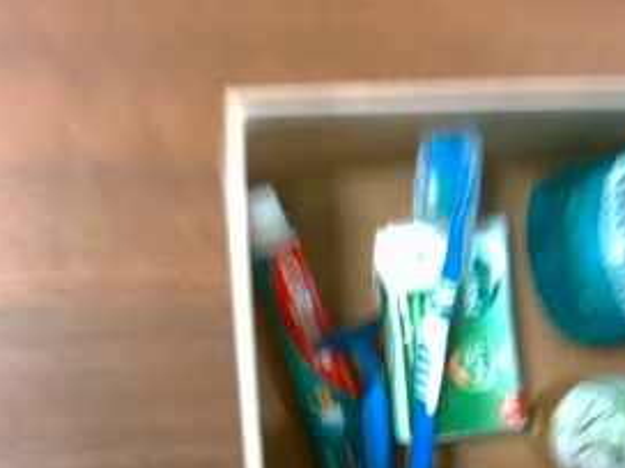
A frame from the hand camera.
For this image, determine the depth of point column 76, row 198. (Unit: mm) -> It's about 322 mm away.
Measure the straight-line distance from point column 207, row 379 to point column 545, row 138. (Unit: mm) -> About 170 mm apart.
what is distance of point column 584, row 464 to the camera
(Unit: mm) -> Roughly 282 mm.
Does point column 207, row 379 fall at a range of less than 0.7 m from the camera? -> yes
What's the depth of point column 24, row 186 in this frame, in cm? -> About 32.0 cm.
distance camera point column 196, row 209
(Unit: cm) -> It's 32.7 cm away.
